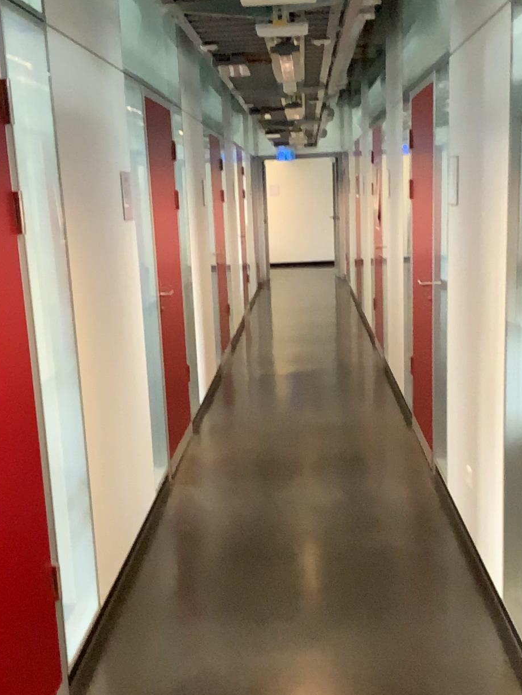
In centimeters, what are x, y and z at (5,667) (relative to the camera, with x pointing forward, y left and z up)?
(235, 67, -85)

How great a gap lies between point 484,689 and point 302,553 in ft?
4.19

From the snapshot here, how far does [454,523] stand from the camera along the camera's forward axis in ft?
14.1

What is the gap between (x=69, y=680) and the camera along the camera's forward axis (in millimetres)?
2952

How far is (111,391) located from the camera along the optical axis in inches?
142

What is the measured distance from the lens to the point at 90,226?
3481 millimetres

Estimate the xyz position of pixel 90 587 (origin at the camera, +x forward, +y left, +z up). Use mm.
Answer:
(3319, 634, -892)

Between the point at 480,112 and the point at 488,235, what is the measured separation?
0.45 metres

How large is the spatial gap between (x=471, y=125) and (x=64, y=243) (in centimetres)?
158

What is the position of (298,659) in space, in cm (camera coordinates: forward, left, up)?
(309, -13, -109)

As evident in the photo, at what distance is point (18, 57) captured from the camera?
283cm

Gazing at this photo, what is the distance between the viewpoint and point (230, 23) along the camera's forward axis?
398cm

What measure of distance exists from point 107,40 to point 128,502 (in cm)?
199

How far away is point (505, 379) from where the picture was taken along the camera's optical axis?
10.2ft

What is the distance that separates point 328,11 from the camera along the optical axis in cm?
364

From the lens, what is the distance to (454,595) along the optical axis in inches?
139
